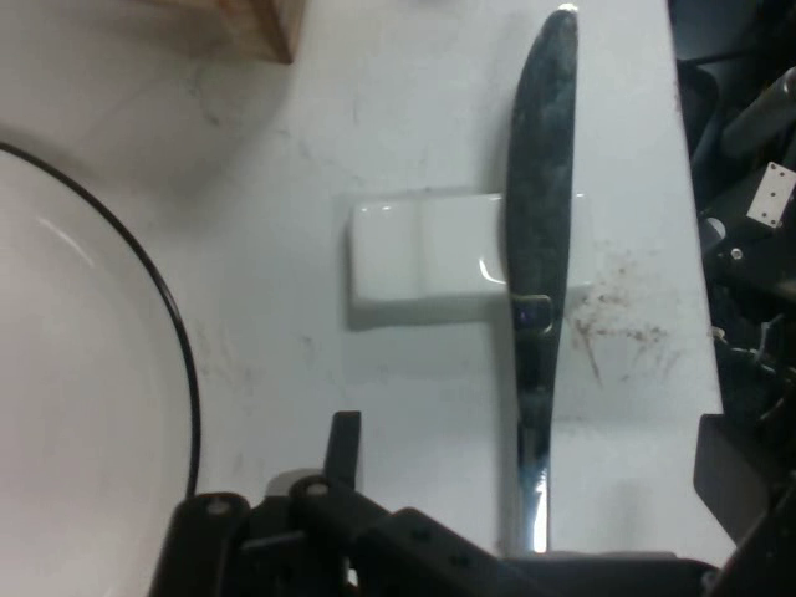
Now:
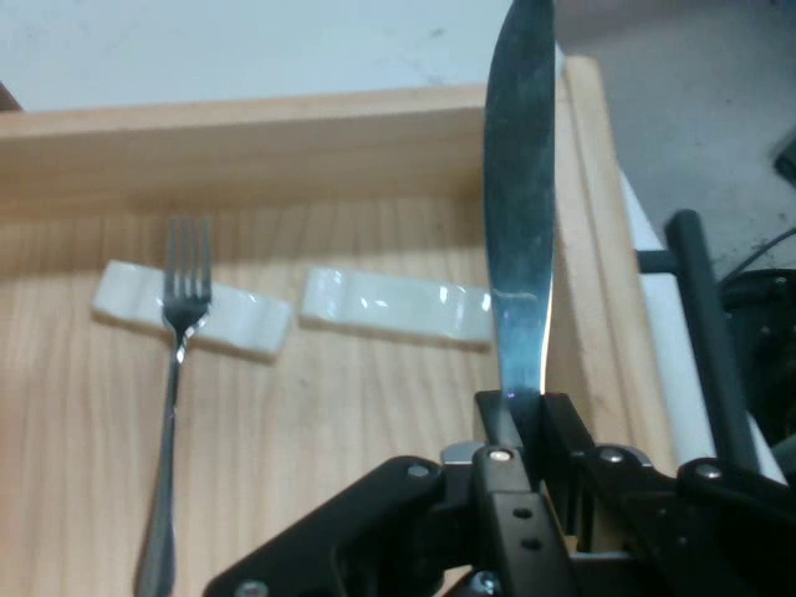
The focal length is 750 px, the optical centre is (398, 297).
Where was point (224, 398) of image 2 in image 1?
out of view
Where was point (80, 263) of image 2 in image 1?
out of view
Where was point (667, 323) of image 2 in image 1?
out of view
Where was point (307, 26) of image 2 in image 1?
out of view
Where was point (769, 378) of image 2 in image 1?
[754, 34]
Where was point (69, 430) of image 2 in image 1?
out of view
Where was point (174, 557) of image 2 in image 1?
out of view
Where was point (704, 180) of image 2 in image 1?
out of view
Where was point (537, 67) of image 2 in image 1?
moved
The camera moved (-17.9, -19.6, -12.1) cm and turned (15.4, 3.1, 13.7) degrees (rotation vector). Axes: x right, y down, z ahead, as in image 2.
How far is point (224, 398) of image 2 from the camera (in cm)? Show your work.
In image 1: out of view, so can't triangulate
Estimated depth ≈ 43.7 cm
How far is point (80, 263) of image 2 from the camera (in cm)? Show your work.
In image 1: out of view, so can't triangulate
Estimated depth ≈ 47.2 cm
